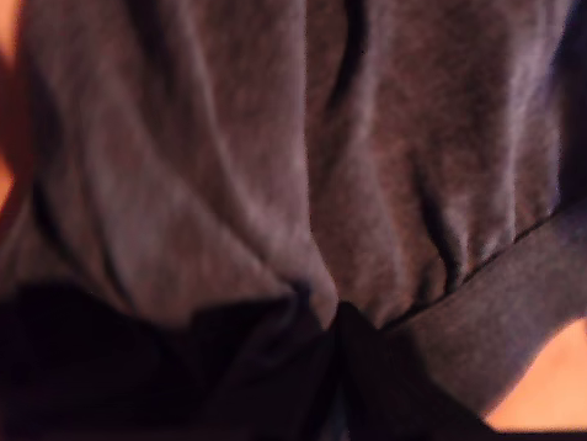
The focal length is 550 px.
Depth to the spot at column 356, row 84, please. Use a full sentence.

The distance between the lens and the spot at column 356, row 84 is 13.4 cm.

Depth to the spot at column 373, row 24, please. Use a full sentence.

The distance between the lens and the spot at column 373, row 24 is 13.3 cm.

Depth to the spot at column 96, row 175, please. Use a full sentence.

The distance between the lens and the spot at column 96, row 175 is 10.9 cm.

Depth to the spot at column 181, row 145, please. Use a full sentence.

The distance between the lens and the spot at column 181, row 145 is 11.5 cm.

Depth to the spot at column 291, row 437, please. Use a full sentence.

The distance between the lens and the spot at column 291, row 437 is 7.9 cm.

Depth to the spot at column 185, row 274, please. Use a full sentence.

The distance between the lens and the spot at column 185, row 274 is 12.1 cm.

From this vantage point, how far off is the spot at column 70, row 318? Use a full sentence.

Along the camera's viewing axis, the spot at column 70, row 318 is 11.7 cm out.

